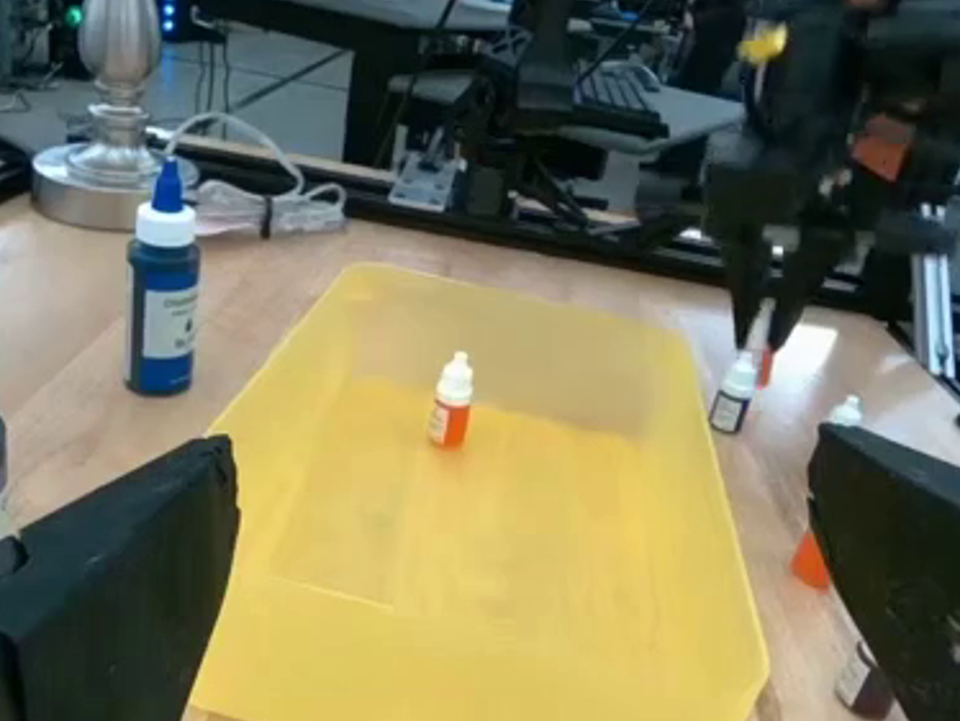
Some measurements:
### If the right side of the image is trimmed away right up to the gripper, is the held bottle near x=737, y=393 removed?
Yes

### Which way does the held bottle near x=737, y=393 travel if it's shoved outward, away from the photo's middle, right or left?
Right

